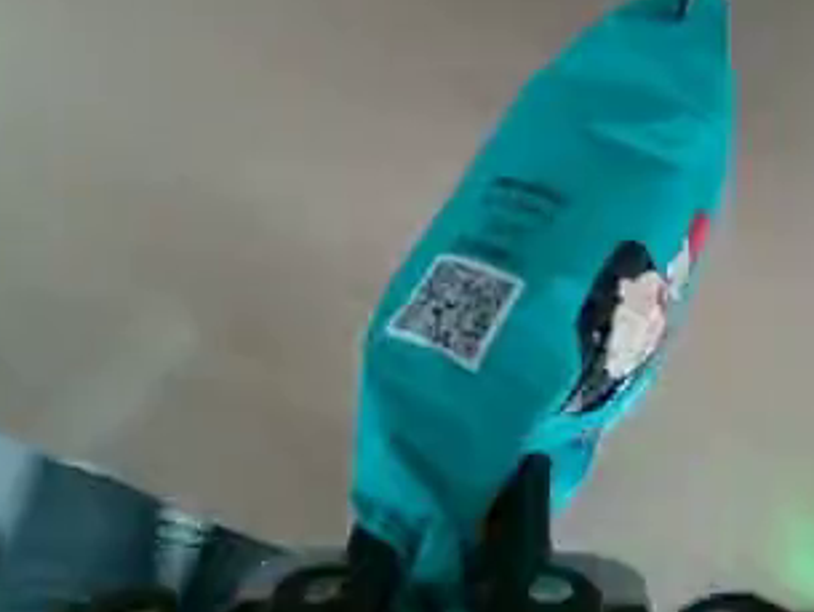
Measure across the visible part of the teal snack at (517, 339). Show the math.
Physical size ≈ 4.1 cm
Edges: (399, 271), (630, 405)
Size in pixels = √((630 − 399)² + (405 − 271)²) = 267 px
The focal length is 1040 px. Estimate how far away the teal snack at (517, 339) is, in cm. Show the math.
Depth = focal length × physical size ÷ size in pixels = 1040 × 4.1 ÷ 267 = 16.0 cm
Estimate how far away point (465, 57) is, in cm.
50.7
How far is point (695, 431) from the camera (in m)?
0.714
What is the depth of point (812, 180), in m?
0.549
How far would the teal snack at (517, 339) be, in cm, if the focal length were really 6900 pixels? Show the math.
Depth = focal length × physical size ÷ size in pixels = 6900 × 4.1 ÷ 267 = 106.0 cm
